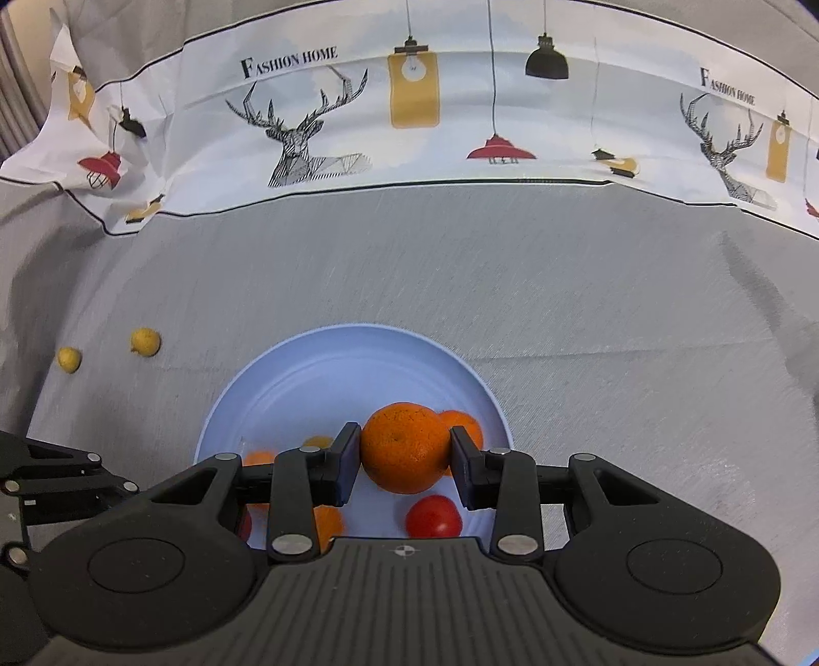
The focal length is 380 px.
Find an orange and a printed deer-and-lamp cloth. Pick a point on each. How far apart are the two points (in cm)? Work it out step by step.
Orange: at (405, 446), depth ≈ 12.9 cm
Printed deer-and-lamp cloth: at (410, 118), depth ≈ 42.1 cm
Difference across the image ≈ 31.8 cm
Depth difference = 42.1 − 12.9 = 29.2 cm
Total distance = √(difference across the image² + depth difference²) = √(31.8² + 29.2²) = 43.2 cm
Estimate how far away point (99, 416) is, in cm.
25.9
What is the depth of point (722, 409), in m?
0.222
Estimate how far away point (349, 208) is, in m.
0.368
